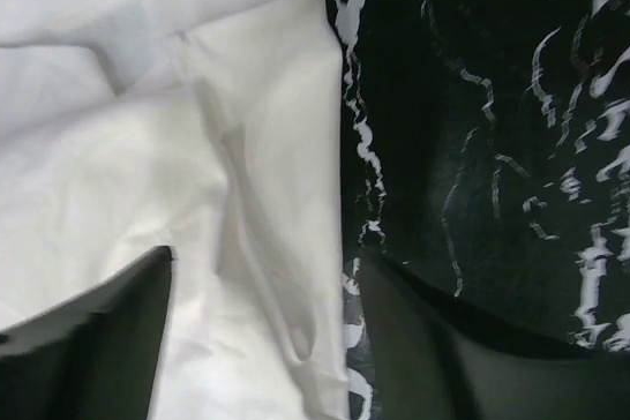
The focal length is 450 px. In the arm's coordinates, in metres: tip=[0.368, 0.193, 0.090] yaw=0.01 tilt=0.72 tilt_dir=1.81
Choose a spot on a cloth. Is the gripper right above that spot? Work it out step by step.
Cloth: pixel (111, 103)
Going straight down, the gripper lands at: (294, 215)
Offset right in the image ≈ -0.074 m
Offset up in the image ≈ 0.053 m
Image right, in the arm's axes = (cos(yaw), sin(yaw)) = (cos(0.01), sin(0.01)) = (1.000, 0.010)
Image up, in the arm's axes = (-sin(yaw), cos(yaw)) = (-0.010, 1.000)
Move = offset right * image right + offset up * image up = -0.074 * (1.000, 0.010) + 0.053 * (-0.010, 1.000) = (-0.075, 0.052) m
New position = tip + move = (0.368, 0.193) + (-0.075, 0.052) = (0.293, 0.245) m
Distance to move = sqrt((-0.075)^2 + 0.052^2) = 0.091 m
Lined up (within 0.02 m)? 0.091 >= 0.02, so no
